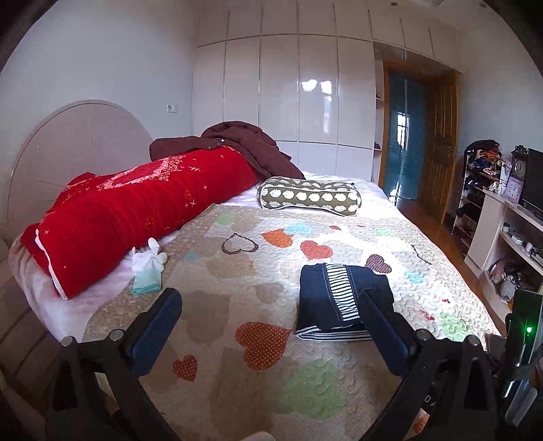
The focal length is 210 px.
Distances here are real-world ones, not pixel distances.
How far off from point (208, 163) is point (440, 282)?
0.858m

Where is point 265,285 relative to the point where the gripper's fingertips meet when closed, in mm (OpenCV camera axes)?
(-9, 84, 296)

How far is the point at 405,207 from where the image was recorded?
2599 millimetres

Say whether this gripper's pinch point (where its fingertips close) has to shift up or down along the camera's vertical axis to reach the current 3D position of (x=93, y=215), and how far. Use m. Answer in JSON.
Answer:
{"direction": "up", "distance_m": 0.065}

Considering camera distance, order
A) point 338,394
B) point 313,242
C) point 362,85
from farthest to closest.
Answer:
point 362,85 → point 313,242 → point 338,394

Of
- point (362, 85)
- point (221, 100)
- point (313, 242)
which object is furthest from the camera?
point (221, 100)

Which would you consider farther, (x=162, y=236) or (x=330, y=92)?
(x=330, y=92)

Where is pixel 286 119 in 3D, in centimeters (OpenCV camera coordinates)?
(18.2, -116.6, 203.2)

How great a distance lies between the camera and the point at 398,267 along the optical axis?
18.16 inches

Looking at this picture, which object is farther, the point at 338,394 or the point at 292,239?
the point at 292,239

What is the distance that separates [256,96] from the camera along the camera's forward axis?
77.94 inches

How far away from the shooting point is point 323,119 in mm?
1955

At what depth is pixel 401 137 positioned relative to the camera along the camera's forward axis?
101.26 inches

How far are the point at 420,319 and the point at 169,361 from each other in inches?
17.82

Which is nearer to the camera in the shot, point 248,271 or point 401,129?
point 248,271

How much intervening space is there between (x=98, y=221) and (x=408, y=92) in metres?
3.805

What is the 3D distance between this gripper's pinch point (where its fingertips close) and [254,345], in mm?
220

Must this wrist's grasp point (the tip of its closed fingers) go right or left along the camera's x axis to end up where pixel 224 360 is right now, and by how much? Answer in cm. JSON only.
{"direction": "left", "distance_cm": 6.8}

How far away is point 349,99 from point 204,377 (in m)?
2.433

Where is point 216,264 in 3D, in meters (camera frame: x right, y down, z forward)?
(-0.128, 0.086, 0.481)

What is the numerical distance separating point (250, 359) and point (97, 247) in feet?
1.362

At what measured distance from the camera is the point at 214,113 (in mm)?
2152

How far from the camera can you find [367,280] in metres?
0.344

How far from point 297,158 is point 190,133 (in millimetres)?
1344

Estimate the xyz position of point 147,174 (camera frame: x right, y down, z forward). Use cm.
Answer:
(-42.4, -18.6, 61.6)

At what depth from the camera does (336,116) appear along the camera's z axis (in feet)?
6.287

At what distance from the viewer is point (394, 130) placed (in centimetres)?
254.6
